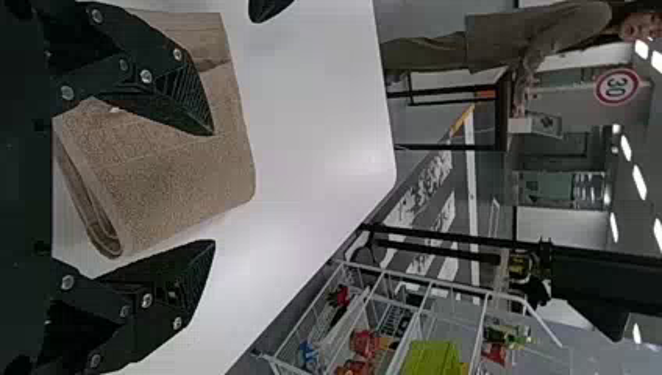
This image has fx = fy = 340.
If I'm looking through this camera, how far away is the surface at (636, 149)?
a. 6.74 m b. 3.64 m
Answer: a
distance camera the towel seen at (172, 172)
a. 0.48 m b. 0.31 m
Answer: b
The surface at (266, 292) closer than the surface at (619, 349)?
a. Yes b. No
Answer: a
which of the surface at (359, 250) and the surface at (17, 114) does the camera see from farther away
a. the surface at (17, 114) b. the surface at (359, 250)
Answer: b
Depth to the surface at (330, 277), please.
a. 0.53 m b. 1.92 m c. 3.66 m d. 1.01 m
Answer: b
